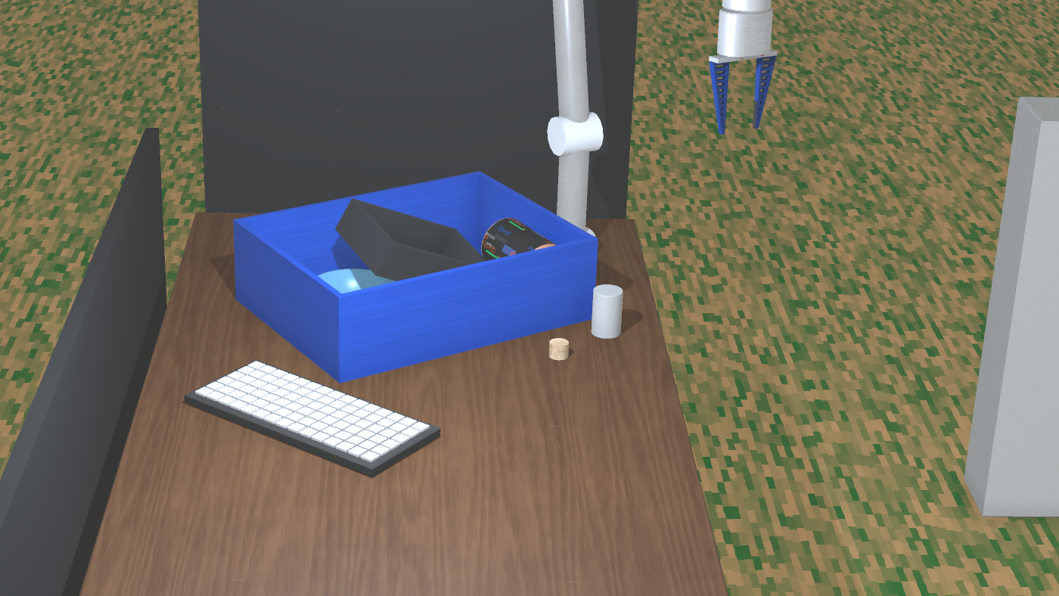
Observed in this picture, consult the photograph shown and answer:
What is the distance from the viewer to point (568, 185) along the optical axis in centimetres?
283.4

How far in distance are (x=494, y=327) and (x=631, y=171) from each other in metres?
2.794

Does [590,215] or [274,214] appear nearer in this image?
[274,214]

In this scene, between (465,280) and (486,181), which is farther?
(486,181)

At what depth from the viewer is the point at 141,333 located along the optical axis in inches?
110.16

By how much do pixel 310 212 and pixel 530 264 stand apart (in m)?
0.340

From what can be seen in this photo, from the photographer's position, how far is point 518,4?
122.25 inches

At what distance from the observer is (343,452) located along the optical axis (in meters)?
2.287

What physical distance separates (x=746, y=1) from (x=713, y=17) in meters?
4.496

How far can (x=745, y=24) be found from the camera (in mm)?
2363

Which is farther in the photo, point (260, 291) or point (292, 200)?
point (292, 200)

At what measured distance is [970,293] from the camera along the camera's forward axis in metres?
4.650

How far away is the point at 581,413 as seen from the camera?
2.431 meters

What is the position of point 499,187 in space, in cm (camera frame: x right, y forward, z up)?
(-4.3, 281.4, 16.1)

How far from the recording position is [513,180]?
3.228 m

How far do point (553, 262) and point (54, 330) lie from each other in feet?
6.547

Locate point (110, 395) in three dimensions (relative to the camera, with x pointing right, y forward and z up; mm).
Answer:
(-546, 2527, -126)

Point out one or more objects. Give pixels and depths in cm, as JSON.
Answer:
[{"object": "cylinder", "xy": [607, 311], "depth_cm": 261.6}, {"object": "bin", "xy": [405, 229], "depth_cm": 272.9}]
